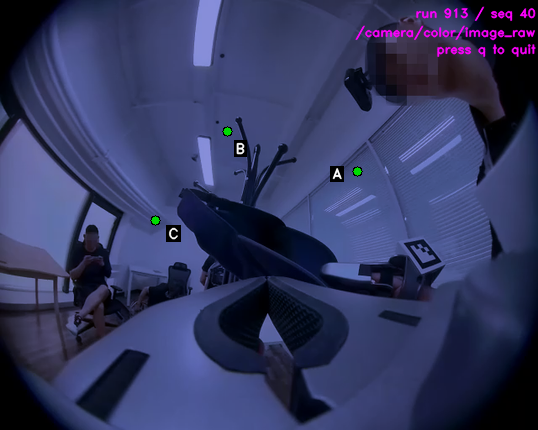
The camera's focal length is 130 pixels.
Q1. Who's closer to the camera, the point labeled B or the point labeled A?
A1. the point labeled A

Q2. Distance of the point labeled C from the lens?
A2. 8.8 feet

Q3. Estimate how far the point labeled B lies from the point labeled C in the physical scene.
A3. 9.4 feet

